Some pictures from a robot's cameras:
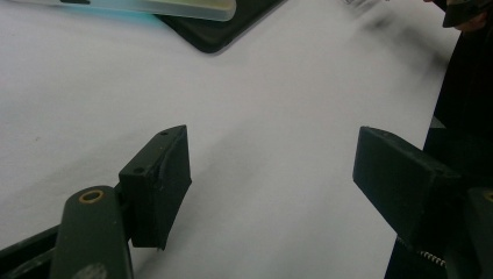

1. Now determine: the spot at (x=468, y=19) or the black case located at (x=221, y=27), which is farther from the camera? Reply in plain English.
The spot at (x=468, y=19), by depth.
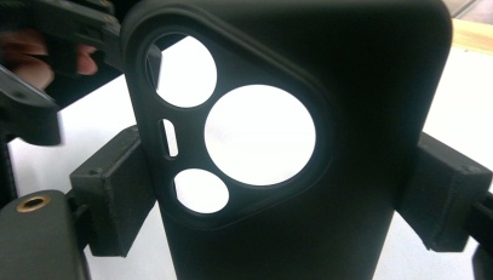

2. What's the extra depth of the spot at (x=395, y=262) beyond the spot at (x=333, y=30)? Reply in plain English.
11.8 cm.
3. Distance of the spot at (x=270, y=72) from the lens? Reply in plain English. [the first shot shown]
20.1 cm, roughly.
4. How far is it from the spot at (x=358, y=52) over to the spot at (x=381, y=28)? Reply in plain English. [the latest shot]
I'd say 0.7 cm.
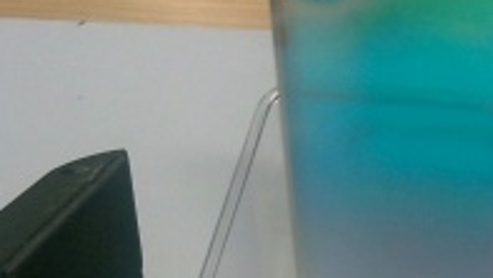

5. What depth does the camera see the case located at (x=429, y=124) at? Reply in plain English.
14.2 cm.
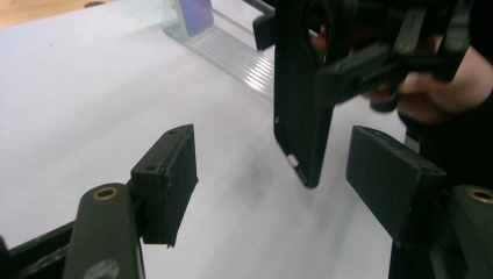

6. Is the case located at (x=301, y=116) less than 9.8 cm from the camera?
No
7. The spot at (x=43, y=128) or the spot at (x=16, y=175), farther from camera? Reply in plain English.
I think the spot at (x=43, y=128).
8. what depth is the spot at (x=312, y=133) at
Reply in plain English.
The depth is 18.6 cm.
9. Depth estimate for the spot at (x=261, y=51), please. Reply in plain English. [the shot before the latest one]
Close to 27.9 cm.
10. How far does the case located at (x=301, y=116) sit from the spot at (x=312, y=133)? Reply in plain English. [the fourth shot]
approx 1.9 cm
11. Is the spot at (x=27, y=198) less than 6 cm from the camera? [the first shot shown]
No
